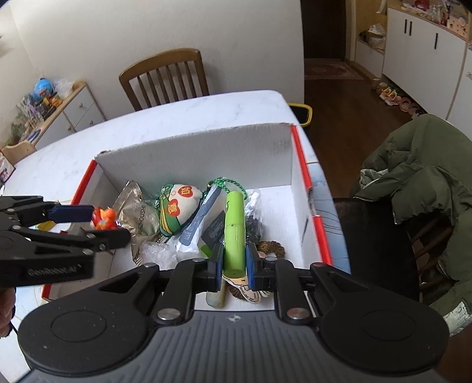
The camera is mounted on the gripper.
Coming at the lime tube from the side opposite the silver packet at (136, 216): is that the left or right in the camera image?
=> right
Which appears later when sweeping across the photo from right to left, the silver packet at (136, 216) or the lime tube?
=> the silver packet
